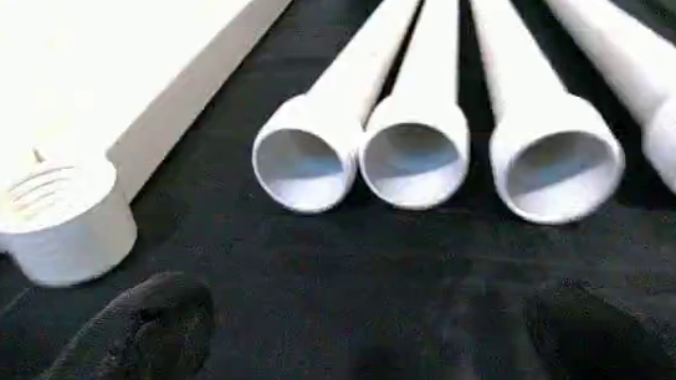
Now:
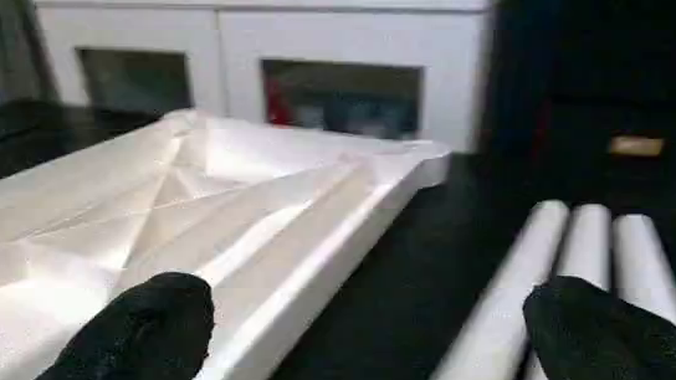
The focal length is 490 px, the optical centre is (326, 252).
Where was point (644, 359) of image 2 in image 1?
on the gripper
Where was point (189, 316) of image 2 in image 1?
on the gripper
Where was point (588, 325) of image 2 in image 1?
on the gripper
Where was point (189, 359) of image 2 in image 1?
on the gripper
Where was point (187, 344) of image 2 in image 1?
on the gripper
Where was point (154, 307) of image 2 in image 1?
on the gripper
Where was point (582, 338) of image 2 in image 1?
on the gripper
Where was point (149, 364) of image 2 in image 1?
on the gripper
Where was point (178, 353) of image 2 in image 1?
on the gripper
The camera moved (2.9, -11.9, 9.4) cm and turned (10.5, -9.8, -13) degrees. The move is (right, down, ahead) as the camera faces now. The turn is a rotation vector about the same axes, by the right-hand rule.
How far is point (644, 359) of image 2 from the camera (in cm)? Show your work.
Match in image 1: it moves with the camera, so can't triangulate
Depth by eye ~ 6.9 cm
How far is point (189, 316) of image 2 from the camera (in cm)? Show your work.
Match in image 1: it moves with the camera, so can't triangulate
Depth by eye ~ 8.7 cm
